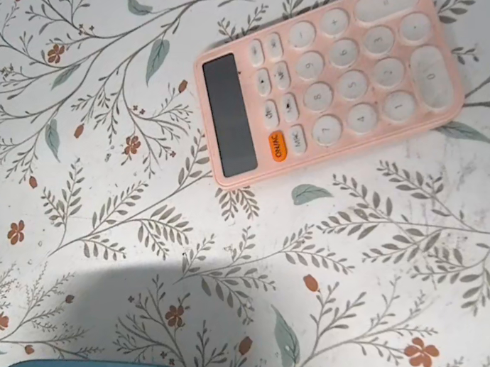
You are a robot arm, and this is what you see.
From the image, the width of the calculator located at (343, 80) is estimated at 86 mm.
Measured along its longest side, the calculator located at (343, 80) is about 141 mm.
